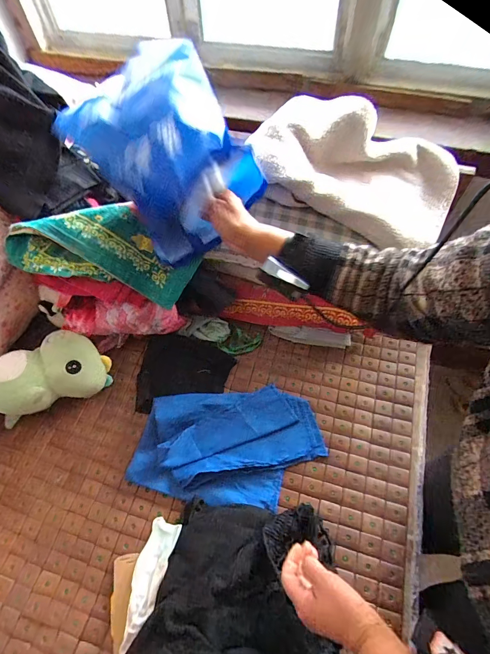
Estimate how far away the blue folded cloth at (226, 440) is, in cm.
66.9
